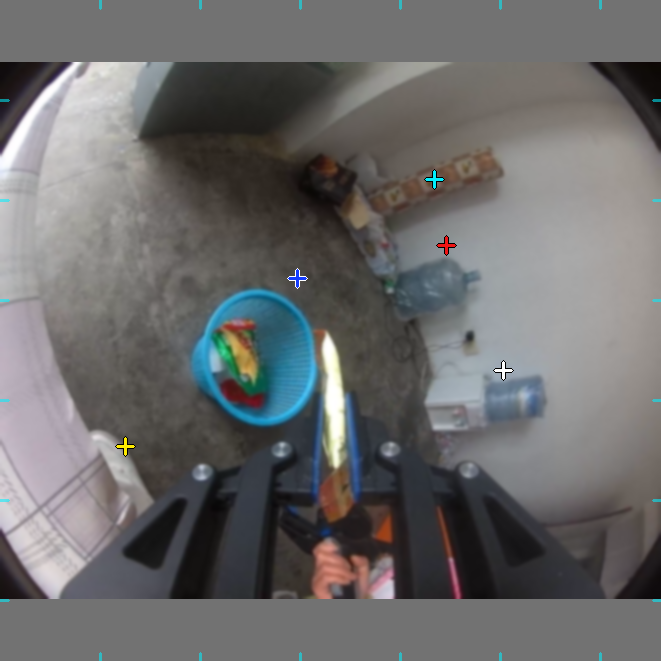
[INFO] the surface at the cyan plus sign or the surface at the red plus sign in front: surface at the cyan plus sign
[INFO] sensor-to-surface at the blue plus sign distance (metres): 0.83
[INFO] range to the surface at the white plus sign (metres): 1.32
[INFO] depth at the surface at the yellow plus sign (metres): 0.37
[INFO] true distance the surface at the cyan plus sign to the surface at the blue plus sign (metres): 0.81
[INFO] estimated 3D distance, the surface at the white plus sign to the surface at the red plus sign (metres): 0.84
